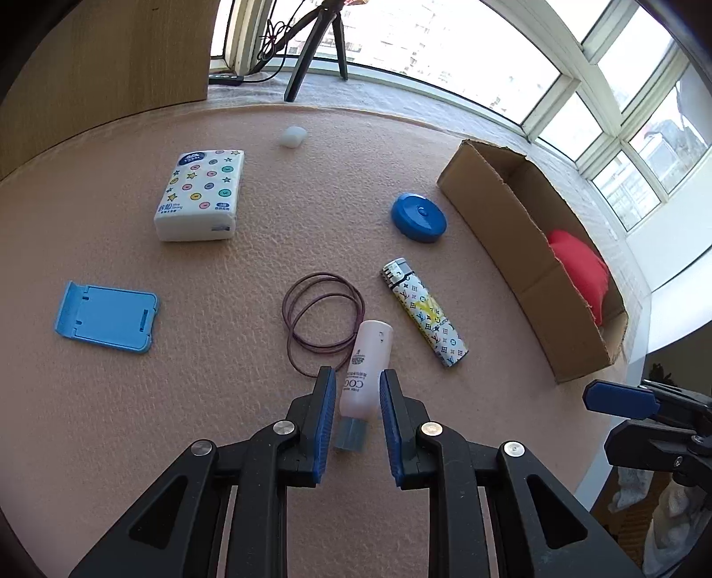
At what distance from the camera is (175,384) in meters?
0.12

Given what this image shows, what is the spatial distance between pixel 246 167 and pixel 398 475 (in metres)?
0.24

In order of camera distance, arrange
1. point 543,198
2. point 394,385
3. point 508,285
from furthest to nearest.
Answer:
point 543,198 > point 508,285 > point 394,385

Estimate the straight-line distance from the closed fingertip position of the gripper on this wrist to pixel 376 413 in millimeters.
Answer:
26

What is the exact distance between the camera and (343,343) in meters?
0.16

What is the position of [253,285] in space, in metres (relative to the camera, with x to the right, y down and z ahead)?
(-0.063, -0.011, 0.158)

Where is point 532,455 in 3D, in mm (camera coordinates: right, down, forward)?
(52, 46, 60)

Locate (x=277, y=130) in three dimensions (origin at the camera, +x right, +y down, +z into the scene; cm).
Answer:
(-8.5, -18.4, 23.9)

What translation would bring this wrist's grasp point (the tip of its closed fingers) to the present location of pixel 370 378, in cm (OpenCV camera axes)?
(0.7, 0.4, 0.6)

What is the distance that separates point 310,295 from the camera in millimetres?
167

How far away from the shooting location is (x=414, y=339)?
0.581 feet

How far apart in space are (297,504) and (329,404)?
7.0cm

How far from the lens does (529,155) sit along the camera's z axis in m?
0.58

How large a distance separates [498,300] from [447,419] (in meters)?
0.12

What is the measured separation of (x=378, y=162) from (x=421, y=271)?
13.8 cm

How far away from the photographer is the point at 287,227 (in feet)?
0.61

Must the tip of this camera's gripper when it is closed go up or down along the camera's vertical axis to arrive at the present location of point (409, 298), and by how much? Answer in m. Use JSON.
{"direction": "up", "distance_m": 0.038}

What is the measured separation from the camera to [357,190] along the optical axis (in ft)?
0.74

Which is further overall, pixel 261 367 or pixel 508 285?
pixel 508 285

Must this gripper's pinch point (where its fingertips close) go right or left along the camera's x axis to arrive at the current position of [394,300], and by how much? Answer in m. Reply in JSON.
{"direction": "right", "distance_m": 0.025}

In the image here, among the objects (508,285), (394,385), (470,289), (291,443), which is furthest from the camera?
(508,285)

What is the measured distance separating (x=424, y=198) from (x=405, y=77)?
0.47 metres

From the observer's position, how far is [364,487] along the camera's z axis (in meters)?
0.12

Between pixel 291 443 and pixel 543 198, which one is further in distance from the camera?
pixel 543 198

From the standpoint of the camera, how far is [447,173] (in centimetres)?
25.5

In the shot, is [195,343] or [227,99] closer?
[195,343]

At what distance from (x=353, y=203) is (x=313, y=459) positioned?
0.20 m
